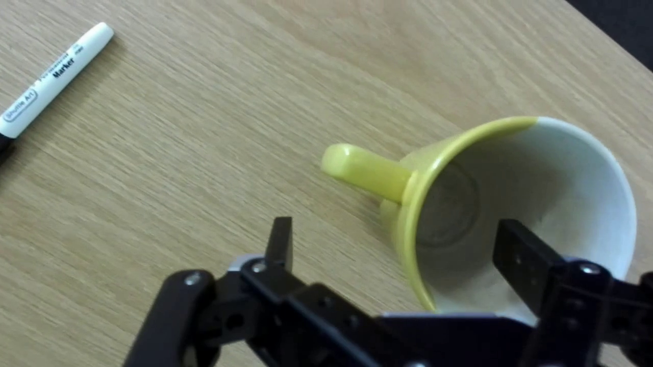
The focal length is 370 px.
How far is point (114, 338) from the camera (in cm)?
23.5
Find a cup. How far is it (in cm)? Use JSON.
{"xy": [524, 169], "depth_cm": 19.5}
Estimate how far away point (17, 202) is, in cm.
22.0
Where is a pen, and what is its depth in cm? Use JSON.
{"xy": [62, 72], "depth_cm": 20.8}
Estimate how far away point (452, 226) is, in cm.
25.0
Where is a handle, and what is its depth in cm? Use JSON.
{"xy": [352, 164], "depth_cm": 15.3}
